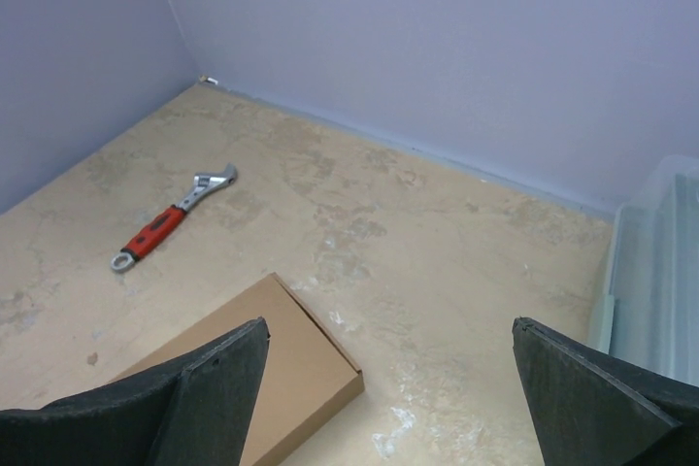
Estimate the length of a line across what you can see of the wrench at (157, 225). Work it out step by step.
Actual size ≈ 25.2 cm
Edges: (110, 265), (231, 164)
Size in pixels = √((231 − 110)² + (265 − 164)²) = 158 px
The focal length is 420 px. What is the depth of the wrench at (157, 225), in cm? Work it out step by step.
Distance = focal length × actual size / size in pixels = 420 × 25.2 / 158 = 67.0 cm
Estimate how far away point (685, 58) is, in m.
0.49
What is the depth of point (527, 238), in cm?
65.7
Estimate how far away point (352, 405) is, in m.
0.51
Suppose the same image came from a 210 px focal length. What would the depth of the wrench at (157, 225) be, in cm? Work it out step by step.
Distance = focal length × actual size / size in pixels = 210 × 25.2 / 158 = 33.5 cm
